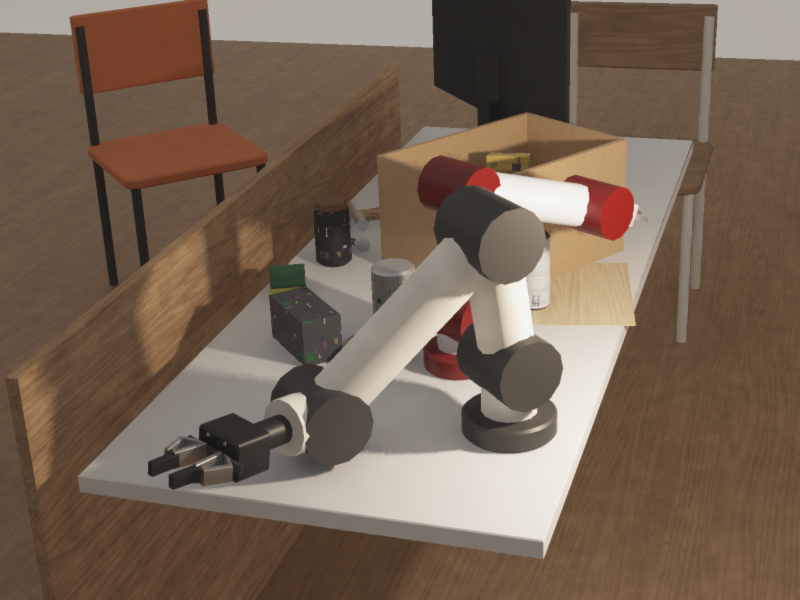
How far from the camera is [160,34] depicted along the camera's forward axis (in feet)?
13.402

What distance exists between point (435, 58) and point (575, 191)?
1149 mm

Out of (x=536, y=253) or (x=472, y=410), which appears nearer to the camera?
(x=536, y=253)

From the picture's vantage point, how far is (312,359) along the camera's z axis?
85.67 inches

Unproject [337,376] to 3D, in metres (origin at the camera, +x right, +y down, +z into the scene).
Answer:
(-0.085, 0.104, 1.845)

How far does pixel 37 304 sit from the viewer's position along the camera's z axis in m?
4.168

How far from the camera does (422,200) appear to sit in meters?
2.057

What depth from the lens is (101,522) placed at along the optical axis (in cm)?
210.5

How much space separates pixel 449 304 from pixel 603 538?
1252 mm

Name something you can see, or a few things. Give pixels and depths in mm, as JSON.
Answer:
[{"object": "monitor", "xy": [504, 56], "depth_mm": 2837}, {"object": "jar", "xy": [332, 230], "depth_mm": 2521}]

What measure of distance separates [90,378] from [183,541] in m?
0.484

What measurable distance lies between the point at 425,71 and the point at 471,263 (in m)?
4.918

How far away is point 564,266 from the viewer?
8.127ft

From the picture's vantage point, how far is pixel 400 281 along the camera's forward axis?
7.343 ft

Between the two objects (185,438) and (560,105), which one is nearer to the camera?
(185,438)

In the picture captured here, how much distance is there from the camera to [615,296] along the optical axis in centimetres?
238.1

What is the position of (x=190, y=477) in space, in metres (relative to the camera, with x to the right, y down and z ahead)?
(-0.262, 0.222, 1.699)

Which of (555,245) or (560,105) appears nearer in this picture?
(555,245)
